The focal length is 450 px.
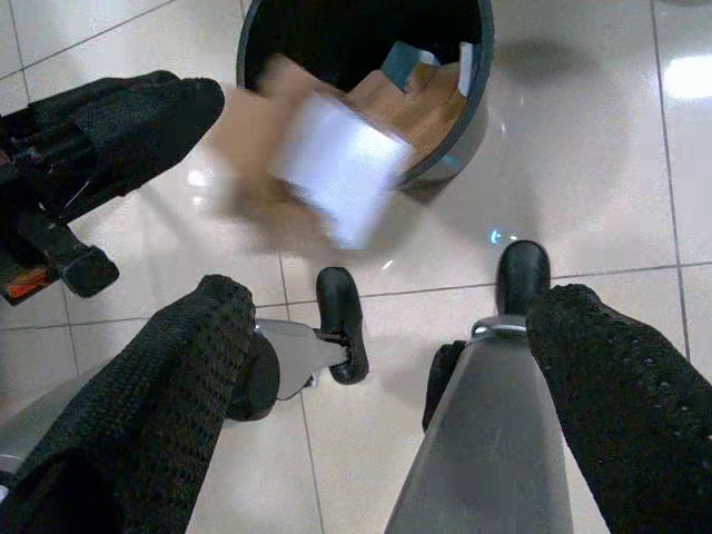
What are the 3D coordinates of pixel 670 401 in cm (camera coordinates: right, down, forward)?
(4.3, 1.9, 6.1)

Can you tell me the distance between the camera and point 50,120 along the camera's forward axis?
13.9cm

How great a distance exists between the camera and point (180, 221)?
2.702ft

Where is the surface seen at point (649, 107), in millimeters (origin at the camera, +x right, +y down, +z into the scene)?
(361, -193, 552)

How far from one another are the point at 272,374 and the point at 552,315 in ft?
1.227

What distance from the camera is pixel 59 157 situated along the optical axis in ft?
0.438

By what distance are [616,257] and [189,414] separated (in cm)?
62.4

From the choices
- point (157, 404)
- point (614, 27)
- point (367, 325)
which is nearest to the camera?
point (157, 404)

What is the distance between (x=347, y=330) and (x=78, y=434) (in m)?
0.620

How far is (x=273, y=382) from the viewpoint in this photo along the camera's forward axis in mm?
433

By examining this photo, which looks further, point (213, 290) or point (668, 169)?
point (668, 169)

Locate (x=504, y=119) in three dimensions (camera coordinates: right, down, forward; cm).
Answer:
(19.8, -19.4, 60.5)

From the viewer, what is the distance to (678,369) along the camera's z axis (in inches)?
2.59

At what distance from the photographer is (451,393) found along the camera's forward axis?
0.221m

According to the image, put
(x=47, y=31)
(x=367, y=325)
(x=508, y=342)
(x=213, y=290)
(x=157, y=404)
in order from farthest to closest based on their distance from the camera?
(x=47, y=31)
(x=367, y=325)
(x=508, y=342)
(x=213, y=290)
(x=157, y=404)

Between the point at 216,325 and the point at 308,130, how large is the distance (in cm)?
19.1

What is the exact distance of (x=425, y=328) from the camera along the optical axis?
0.672 metres

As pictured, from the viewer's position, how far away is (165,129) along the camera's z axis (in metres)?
0.157

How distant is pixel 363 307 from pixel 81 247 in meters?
0.576

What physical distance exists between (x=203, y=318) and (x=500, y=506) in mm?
119

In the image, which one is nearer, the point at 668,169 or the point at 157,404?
the point at 157,404

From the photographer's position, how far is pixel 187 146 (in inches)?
6.64

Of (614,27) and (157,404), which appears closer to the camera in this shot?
(157,404)
